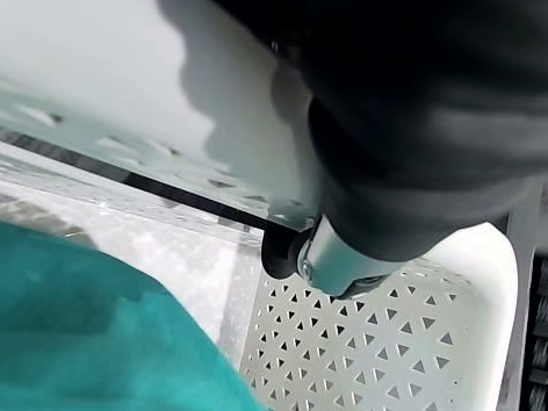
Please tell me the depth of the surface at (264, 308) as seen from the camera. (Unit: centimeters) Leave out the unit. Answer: 26.3
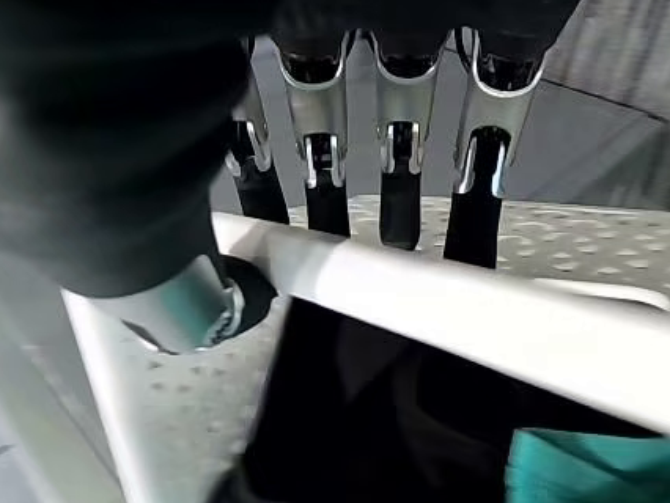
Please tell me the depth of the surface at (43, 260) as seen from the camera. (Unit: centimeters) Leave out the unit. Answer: 7.3
